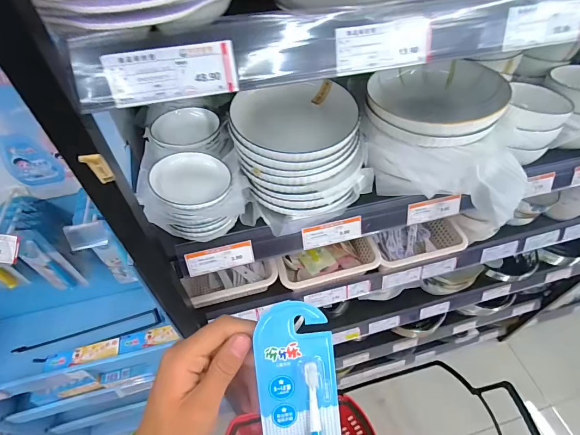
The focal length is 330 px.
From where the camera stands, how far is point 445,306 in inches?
37.49

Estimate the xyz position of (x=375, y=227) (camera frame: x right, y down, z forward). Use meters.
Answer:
(0.135, 0.016, 0.524)

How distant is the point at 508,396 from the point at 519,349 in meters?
0.780

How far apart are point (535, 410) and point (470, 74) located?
1619 mm

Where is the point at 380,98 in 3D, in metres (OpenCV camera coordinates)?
(0.148, -0.195, 0.540)

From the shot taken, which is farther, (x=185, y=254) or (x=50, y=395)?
(x=50, y=395)

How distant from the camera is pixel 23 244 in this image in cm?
54.6

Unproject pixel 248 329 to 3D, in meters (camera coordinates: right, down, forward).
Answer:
(-0.034, 0.093, 0.272)

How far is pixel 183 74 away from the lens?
27.4cm

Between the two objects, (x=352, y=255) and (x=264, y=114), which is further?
(x=352, y=255)

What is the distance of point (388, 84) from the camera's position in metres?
0.561

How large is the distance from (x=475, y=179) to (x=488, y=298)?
0.701 metres

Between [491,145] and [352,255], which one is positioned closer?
[491,145]

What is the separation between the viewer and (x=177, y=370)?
0.250 meters

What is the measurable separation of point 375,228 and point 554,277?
2.935ft

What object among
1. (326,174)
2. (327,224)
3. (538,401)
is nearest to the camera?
(326,174)

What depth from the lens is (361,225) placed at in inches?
20.38

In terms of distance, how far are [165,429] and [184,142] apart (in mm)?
405

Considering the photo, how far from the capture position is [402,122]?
46.2 centimetres

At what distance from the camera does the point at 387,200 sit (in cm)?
50.8

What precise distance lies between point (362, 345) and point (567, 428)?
3.433ft

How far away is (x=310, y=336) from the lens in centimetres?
27.5

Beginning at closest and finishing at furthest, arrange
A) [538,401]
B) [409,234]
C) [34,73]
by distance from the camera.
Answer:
1. [34,73]
2. [409,234]
3. [538,401]
